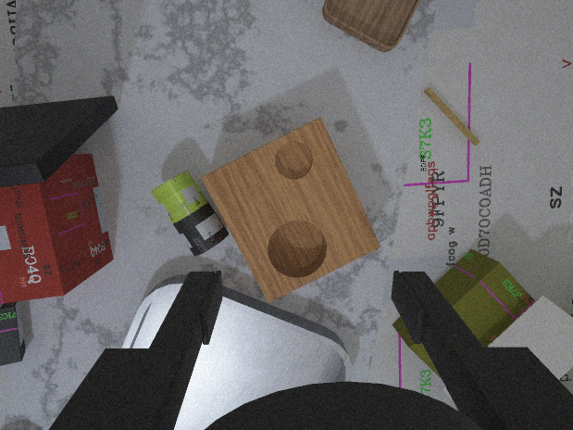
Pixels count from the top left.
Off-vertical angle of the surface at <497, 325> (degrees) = 90
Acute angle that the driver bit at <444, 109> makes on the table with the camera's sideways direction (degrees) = 43
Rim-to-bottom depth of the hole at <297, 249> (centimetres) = 2.1
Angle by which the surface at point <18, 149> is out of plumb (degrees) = 23
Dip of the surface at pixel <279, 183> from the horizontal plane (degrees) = 0
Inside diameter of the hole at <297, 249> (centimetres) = 4.5
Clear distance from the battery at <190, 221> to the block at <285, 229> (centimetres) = 0.6
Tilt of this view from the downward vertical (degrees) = 11
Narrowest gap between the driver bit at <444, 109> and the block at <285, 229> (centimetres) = 9.5
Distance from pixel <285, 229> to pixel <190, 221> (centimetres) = 7.5
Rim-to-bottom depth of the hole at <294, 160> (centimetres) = 0.6
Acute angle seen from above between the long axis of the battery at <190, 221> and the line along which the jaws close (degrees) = 59
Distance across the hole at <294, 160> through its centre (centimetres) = 2.8
